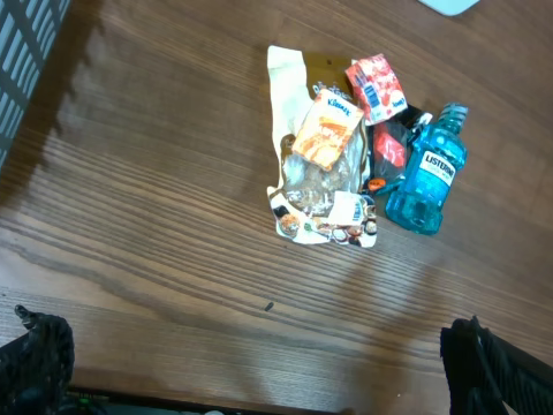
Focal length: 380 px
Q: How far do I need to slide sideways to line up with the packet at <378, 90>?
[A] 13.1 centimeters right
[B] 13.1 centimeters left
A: A
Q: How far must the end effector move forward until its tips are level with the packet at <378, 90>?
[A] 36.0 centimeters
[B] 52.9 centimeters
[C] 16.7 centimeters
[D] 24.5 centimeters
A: A
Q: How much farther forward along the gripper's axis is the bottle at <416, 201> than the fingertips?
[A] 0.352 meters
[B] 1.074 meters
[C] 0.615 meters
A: A
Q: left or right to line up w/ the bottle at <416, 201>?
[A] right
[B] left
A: A
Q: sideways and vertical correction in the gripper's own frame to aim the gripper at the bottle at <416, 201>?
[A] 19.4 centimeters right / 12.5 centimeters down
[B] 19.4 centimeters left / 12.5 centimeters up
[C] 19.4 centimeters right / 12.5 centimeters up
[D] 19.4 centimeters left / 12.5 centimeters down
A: A
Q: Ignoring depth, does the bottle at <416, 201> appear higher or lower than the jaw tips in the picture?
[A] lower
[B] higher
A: B
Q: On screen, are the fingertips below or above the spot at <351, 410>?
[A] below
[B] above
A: B
